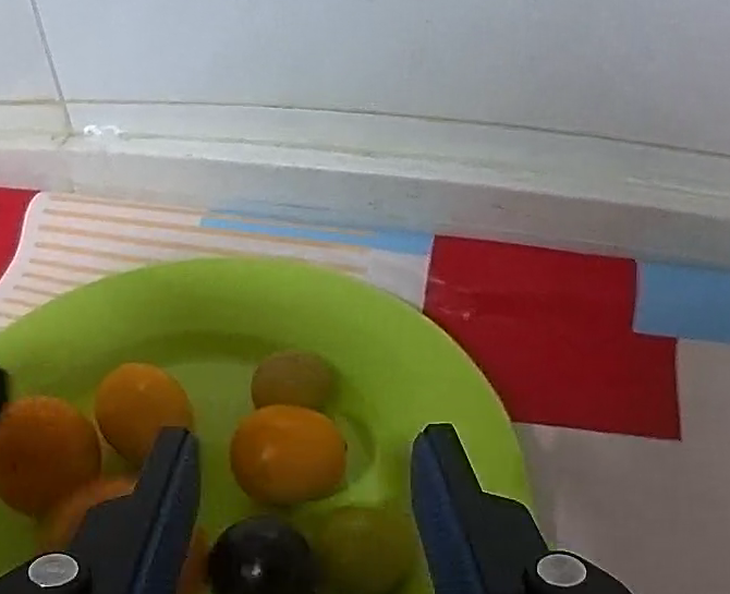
Judging by eye, the spot at (x=661, y=537) is 19 cm from the camera.
A string stretched from the spot at (x=491, y=456) to the spot at (x=661, y=537) would measure 7 cm.
The spot at (x=46, y=104) sits deeper in the scene than the spot at (x=194, y=591), by 12 cm.
Of the spot at (x=337, y=443) and the spot at (x=326, y=158), the one farther from the camera is the spot at (x=326, y=158).
Comparing how far the spot at (x=122, y=129) and the spot at (x=491, y=456) are from the camera, the farther is the spot at (x=122, y=129).
